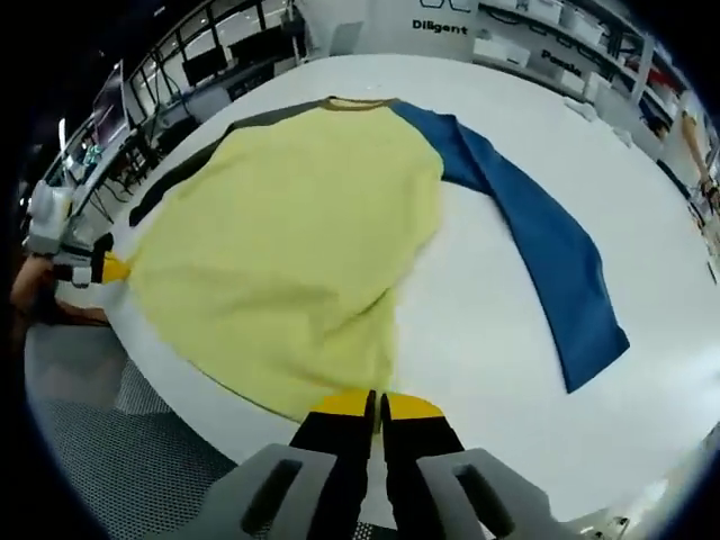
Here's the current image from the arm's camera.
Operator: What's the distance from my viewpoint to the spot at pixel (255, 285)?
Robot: 15.8 cm.
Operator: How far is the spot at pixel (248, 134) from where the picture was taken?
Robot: 27.7 cm.
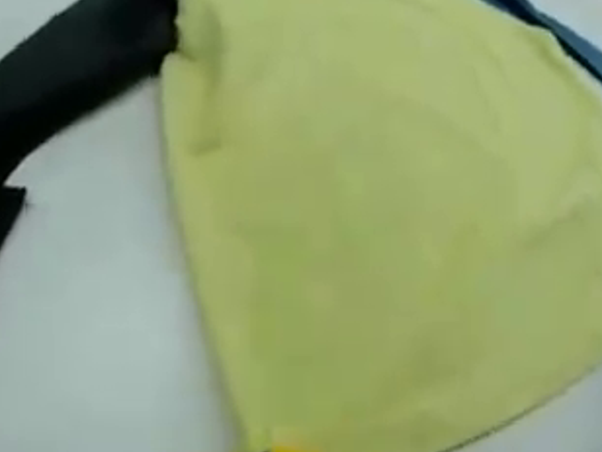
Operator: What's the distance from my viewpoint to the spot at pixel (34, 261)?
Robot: 14.2 cm.
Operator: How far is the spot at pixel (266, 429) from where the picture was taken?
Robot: 11.6 cm.
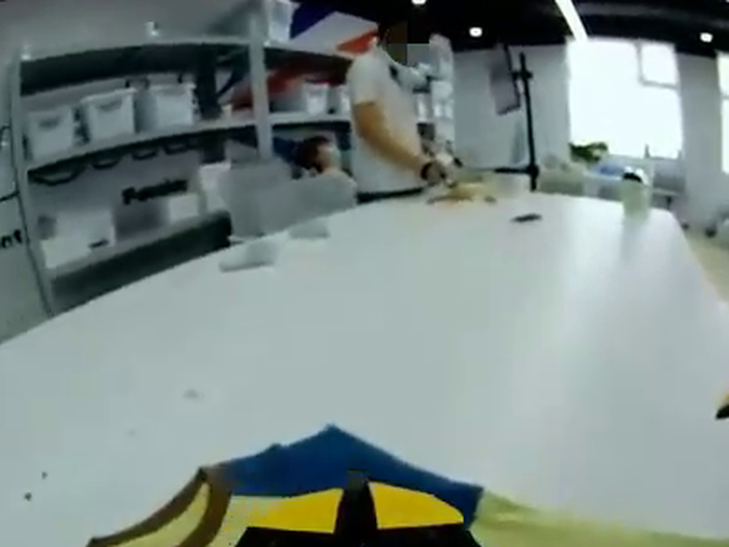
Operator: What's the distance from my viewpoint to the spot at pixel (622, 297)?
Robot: 52.6 cm.
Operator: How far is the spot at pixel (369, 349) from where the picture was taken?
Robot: 45.7 cm.
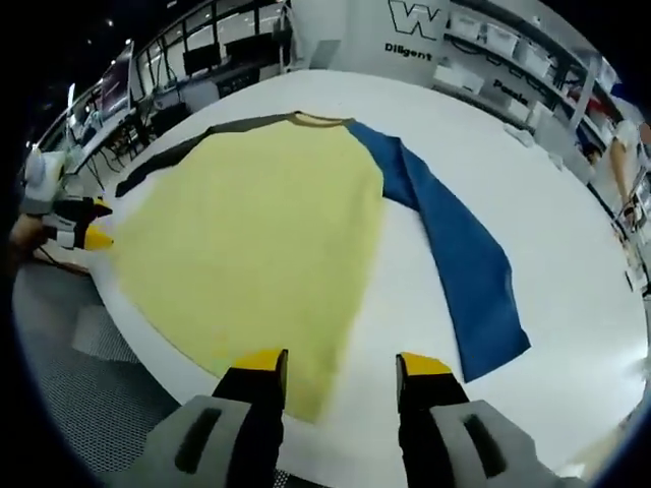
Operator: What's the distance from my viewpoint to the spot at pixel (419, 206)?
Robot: 23.2 cm.
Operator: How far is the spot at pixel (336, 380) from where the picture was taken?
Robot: 13.9 cm.
